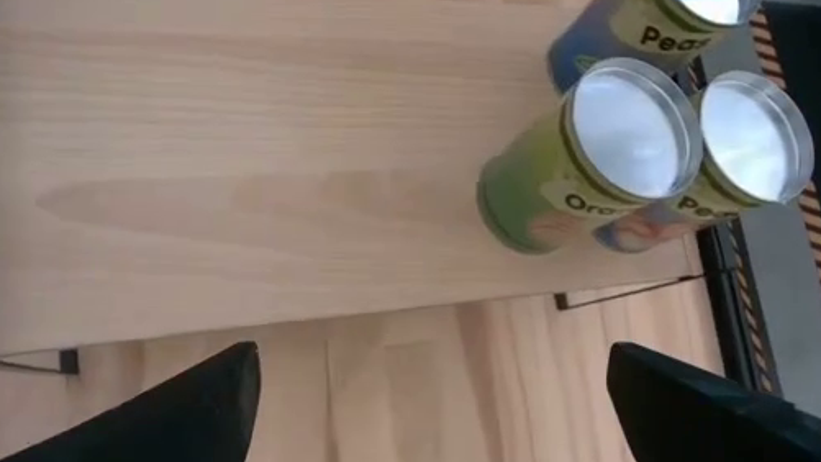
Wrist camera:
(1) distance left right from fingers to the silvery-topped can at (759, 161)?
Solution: 16.2 centimeters right
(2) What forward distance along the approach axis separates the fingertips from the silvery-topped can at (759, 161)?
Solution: 15.6 centimeters
